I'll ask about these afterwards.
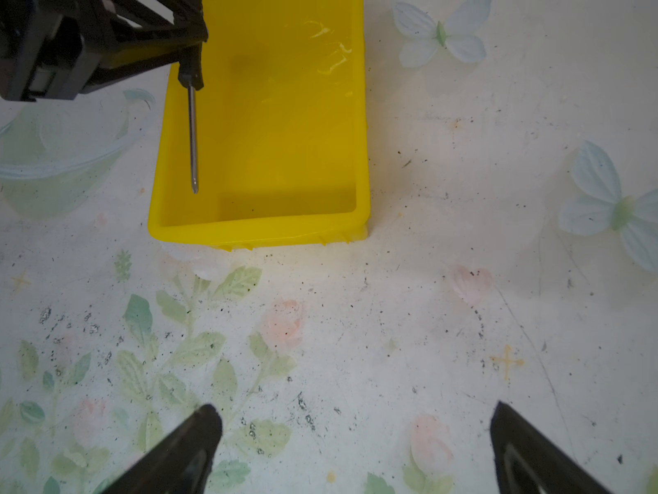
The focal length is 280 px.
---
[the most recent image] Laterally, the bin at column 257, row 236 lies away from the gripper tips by 0.069 m left.
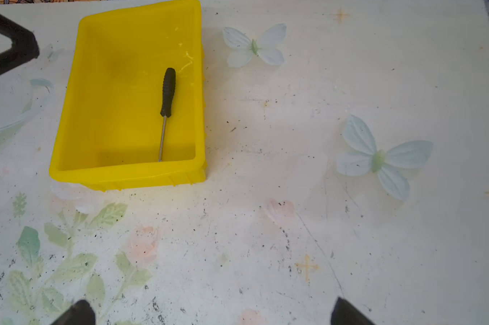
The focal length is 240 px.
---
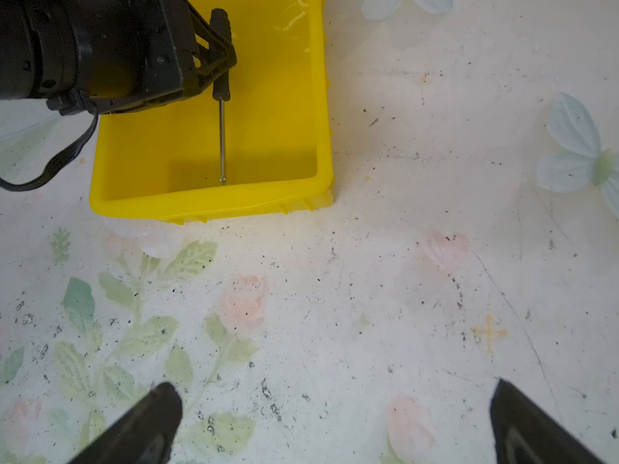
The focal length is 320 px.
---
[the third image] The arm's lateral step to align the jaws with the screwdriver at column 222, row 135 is 0.097 m left.
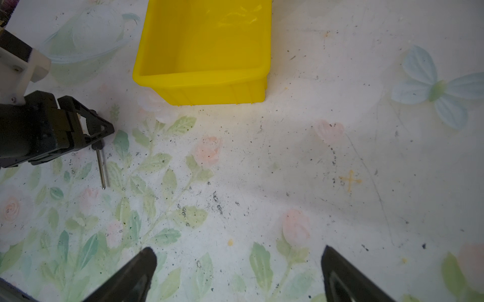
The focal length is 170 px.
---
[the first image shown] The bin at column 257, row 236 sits 0.203 m from the camera.
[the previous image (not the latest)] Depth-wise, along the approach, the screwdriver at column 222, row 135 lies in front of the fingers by 0.225 m.
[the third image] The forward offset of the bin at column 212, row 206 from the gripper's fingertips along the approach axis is 0.133 m.
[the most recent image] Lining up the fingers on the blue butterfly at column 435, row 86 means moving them 0.252 m right and 0.067 m up.
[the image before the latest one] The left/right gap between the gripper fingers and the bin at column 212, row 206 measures 0.079 m left.
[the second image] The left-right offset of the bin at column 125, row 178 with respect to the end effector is 0.088 m left.
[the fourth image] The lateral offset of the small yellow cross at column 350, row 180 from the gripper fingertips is 0.143 m right.
